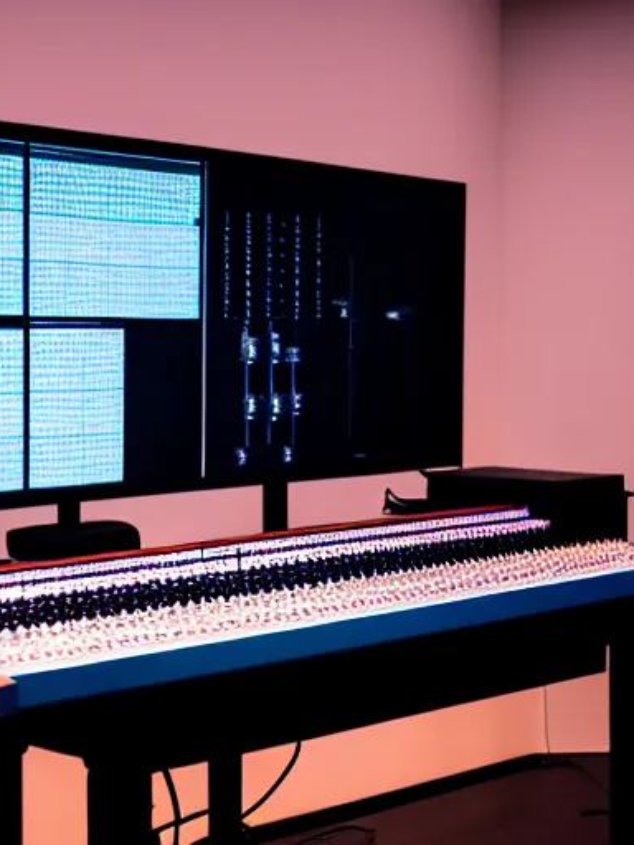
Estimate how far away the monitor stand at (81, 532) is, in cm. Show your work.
Edge pixels: (5, 545), (138, 529)
Physical size: about 19.4 cm
Size in the image = sqrt((138 - 5)^2 + (545 - 529)^2) = 134 px
Focal length: about 1340 px
Depth = focal length * physical size / size in the image = 1340 * 19.4 / 134 = 194.0 cm
